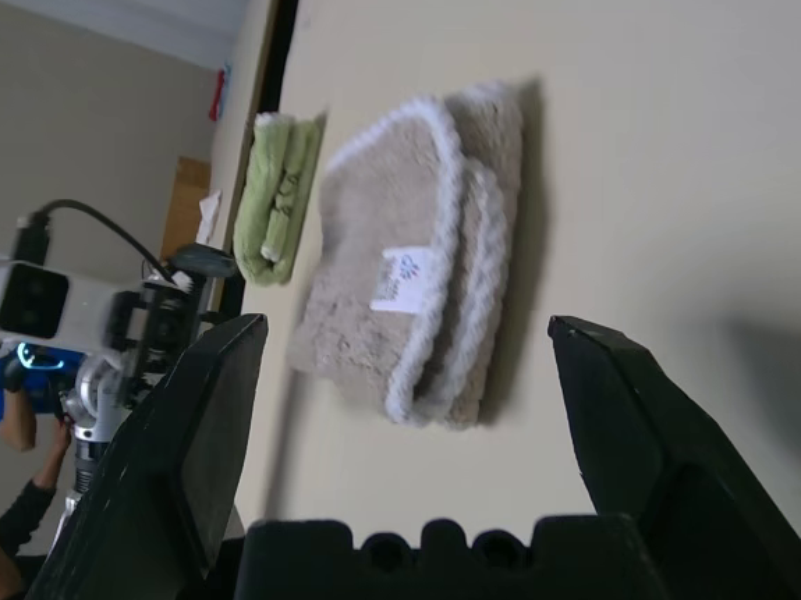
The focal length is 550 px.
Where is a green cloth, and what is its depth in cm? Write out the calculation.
Position in the image: (286, 142)
Opposite edges: (257, 283), (290, 119)
Apparent size = √((290 − 257)² + (283 − 119)²) = 167 px
Physical size ≈ 16.5 cm
Distance from the camera = focal length × physical size / apparent size = 550 × 16.5 / 167 = 54.3 cm
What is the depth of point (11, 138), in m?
2.107
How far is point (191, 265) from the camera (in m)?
0.352
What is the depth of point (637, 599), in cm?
5.4
